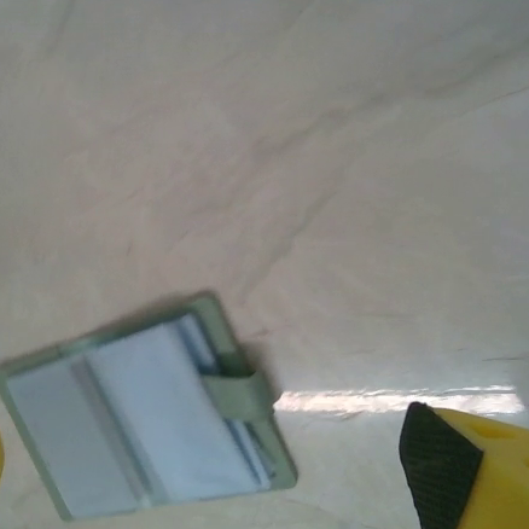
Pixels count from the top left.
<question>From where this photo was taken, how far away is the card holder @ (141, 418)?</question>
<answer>Roughly 24.4 centimetres from the viewpoint.</answer>
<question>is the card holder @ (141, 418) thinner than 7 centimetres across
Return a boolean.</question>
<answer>False</answer>
